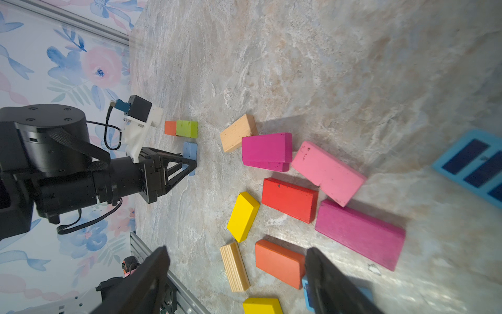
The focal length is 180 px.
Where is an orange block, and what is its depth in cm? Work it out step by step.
Location: (278, 261)
Endpoints: (274, 276), (285, 248)
Apparent span = √((285 − 274)² + (276 − 248)²) = 30 px
Actual span ≈ 3.4 cm
Depth = focal length × actual span / apparent span = 180 × 3.4 / 30 = 20.4 cm
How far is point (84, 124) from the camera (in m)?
0.20
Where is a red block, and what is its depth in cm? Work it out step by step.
Location: (293, 200)
Endpoints: (285, 213), (293, 184)
Apparent span = √((293 − 285)² + (213 − 184)²) = 30 px
Actual span ≈ 3.2 cm
Depth = focal length × actual span / apparent span = 180 × 3.2 / 30 = 19.2 cm
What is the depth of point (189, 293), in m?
0.38
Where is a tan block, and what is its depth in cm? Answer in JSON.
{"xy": [243, 128], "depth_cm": 23.9}
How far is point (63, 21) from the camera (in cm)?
58.3
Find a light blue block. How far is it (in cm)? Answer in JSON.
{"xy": [189, 146], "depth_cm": 34.0}
